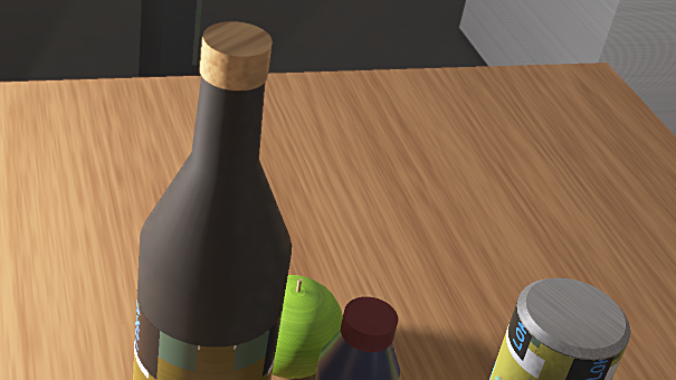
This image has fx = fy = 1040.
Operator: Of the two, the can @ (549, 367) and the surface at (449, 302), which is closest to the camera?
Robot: the can @ (549, 367)
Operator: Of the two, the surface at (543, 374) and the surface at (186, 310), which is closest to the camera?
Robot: the surface at (186, 310)
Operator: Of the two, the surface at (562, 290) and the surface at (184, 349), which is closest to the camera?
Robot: the surface at (184, 349)
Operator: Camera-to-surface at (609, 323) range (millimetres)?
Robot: roughly 608 millimeters
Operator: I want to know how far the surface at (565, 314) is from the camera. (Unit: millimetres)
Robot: roughly 609 millimeters
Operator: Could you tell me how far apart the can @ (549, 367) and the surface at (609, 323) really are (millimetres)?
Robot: roughly 45 millimeters
